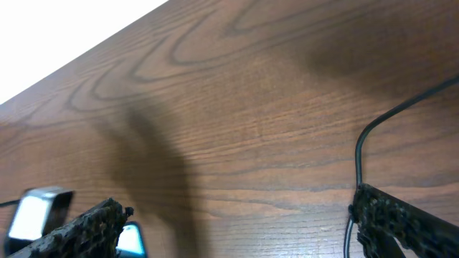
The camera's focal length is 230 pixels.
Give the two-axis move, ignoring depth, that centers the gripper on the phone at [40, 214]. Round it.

Shift it 17 cm left and 9 cm down.

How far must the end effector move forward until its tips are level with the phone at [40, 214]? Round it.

Estimated 9 cm.

